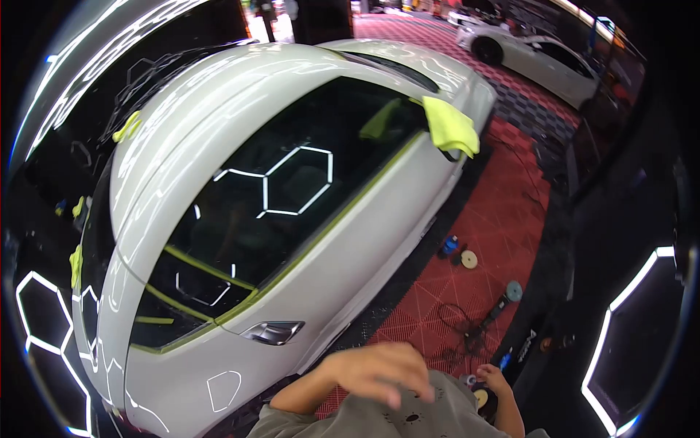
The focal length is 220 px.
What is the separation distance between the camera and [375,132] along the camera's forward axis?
797 mm

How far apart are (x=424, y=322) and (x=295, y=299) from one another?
1013mm

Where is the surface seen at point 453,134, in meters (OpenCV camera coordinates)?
(0.316, -0.282, 0.583)

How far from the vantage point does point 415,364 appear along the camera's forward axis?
0.662ft

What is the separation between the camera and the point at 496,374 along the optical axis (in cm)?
43.1

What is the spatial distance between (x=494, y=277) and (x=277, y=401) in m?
1.593

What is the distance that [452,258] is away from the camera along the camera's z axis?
4.809ft

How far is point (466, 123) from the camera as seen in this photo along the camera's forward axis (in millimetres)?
596

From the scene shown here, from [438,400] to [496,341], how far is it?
4.382 ft

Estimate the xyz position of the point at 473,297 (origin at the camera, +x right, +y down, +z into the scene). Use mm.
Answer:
(851, 475, 1314)

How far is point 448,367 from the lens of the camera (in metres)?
1.144

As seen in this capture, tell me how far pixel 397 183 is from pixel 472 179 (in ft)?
4.633

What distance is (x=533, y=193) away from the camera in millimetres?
1662

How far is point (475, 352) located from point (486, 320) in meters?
0.229

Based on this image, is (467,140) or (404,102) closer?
(467,140)

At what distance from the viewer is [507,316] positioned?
118.1 centimetres

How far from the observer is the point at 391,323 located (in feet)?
4.423

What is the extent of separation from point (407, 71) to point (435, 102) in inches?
26.49

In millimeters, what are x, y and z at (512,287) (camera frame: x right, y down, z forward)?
(1073, 391, 1144)
